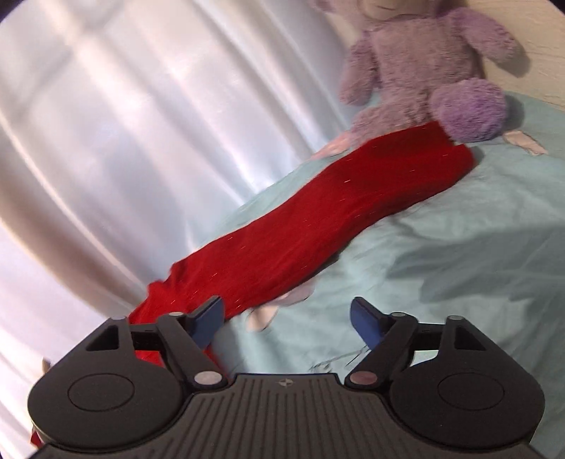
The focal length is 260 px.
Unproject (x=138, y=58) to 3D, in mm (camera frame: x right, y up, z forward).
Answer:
(-276, 342, 347)

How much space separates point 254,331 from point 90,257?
0.460 meters

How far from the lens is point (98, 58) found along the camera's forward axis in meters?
0.312

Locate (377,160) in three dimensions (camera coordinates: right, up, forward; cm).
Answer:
(12.0, 10.7, 32.3)

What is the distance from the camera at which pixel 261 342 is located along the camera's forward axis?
276 millimetres

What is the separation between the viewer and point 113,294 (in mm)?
543

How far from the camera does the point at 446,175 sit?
0.857ft

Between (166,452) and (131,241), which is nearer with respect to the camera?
(166,452)

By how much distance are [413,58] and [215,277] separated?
0.451m

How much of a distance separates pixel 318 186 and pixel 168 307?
324 millimetres

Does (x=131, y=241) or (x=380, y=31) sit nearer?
(x=380, y=31)

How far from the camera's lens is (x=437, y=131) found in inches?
11.58

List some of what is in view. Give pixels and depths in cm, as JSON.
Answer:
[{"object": "curtain", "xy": [141, 124], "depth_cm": 41.2}, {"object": "bedsheet", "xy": [441, 247], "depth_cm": 21.7}, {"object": "purple soft toy", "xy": [431, 64], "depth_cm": 26.9}]

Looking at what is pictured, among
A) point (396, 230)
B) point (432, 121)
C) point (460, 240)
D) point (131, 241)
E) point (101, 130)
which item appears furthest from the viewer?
point (131, 241)

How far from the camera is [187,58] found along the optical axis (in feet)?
1.250

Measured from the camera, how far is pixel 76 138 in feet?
1.195

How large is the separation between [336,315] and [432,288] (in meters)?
0.094

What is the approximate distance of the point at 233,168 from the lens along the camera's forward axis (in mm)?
525
